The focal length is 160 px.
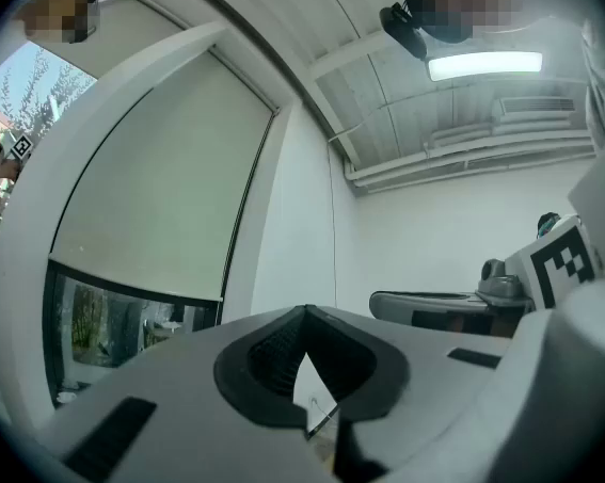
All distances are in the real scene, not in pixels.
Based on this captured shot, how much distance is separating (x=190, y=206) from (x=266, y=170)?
45.5 cm

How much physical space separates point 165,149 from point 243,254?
23.23 inches

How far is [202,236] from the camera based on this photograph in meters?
0.655

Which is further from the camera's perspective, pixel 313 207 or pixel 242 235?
pixel 313 207

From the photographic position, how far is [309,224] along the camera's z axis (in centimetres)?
101.4

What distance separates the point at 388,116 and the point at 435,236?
4.544 feet

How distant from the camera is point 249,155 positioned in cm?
90.0

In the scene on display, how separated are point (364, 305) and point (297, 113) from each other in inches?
78.40

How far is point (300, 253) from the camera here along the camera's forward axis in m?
0.895

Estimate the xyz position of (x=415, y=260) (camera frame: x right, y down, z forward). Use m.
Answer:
(1.229, 0.224, 1.548)

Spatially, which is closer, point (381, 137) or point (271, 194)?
point (271, 194)

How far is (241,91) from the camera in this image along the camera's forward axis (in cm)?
82.5

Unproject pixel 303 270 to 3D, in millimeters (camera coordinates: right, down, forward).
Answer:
(6, 164, 906)

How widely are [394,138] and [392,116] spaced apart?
0.969 ft

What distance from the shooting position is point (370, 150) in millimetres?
1770

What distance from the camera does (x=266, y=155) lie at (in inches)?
36.50

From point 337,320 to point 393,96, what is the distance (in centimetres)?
192.2

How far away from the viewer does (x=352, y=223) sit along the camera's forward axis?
1.788m

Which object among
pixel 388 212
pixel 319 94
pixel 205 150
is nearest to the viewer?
pixel 205 150

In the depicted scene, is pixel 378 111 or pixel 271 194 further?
pixel 378 111

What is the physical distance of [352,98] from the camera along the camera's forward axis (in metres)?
1.176

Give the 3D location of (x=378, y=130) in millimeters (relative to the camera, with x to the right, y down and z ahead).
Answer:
(858, -1236, 1472)

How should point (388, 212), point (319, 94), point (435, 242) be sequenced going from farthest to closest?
point (388, 212)
point (435, 242)
point (319, 94)
